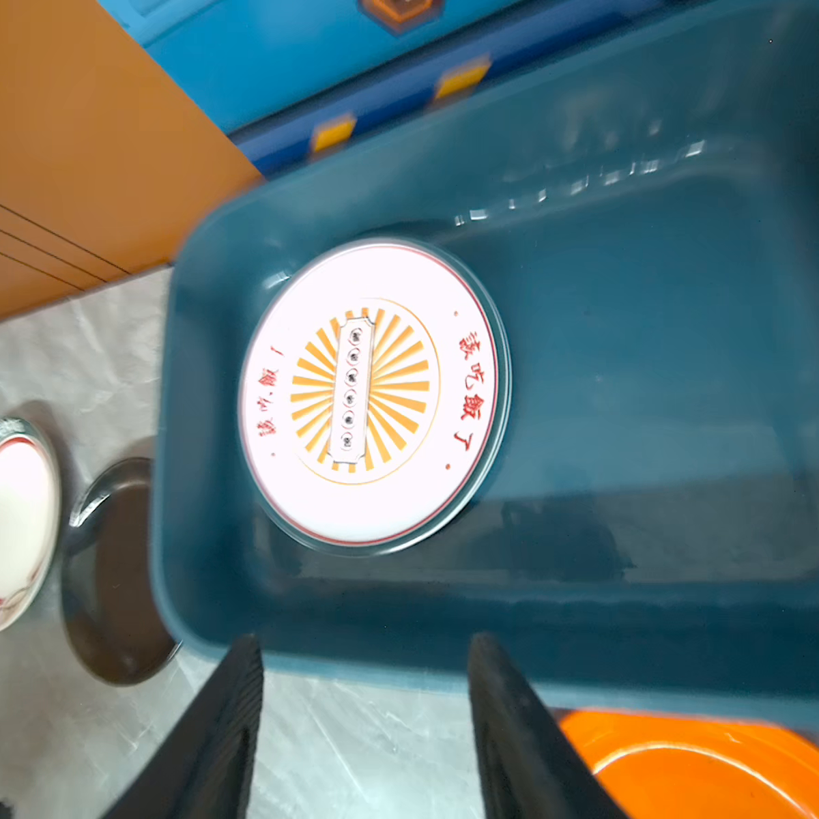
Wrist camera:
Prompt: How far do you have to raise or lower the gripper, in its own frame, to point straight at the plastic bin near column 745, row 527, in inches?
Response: Shift 2.0 inches down.

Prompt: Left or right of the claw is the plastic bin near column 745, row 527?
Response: Right!

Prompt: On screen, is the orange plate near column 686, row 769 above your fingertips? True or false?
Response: False.

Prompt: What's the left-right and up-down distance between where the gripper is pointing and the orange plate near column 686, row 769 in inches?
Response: Just 5.6 inches right and 5.4 inches down.

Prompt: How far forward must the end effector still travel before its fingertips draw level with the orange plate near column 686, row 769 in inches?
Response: 1.8 inches along the approach axis.

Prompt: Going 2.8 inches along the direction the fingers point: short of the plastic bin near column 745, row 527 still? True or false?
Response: true

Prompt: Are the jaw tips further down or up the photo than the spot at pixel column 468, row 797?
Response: In the photo, the jaw tips appear further up.

